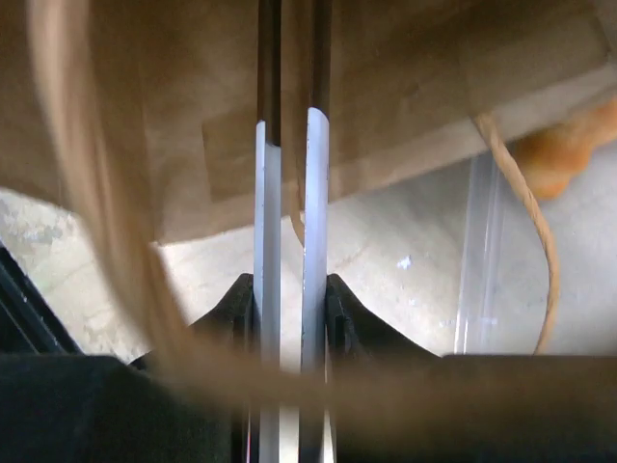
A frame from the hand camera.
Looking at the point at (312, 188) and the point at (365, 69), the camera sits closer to the point at (312, 188).
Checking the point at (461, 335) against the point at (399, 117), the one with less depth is the point at (399, 117).
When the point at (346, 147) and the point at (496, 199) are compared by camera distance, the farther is the point at (496, 199).
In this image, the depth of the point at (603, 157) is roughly 0.205 m.
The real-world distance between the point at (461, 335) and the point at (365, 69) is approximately 0.152 m.
